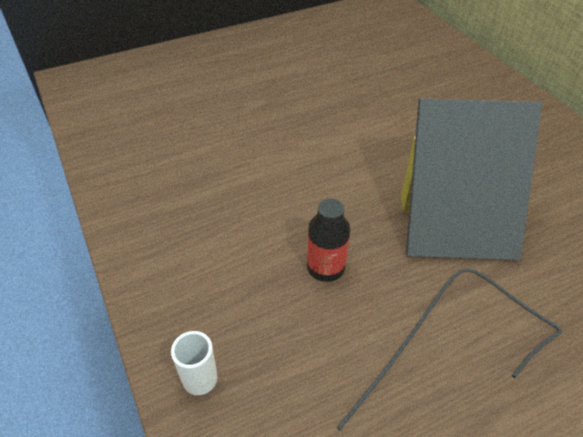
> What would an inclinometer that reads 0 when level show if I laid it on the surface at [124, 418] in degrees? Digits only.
0
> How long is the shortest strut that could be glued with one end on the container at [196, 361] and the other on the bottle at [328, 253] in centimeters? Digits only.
16.5
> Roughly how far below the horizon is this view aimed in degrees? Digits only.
48
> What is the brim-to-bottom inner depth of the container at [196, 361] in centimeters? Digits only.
6.3
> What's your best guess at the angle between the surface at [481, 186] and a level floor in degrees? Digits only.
56
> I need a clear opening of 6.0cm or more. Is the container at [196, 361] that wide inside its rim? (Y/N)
N
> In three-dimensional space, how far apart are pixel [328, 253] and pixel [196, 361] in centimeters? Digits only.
19.2
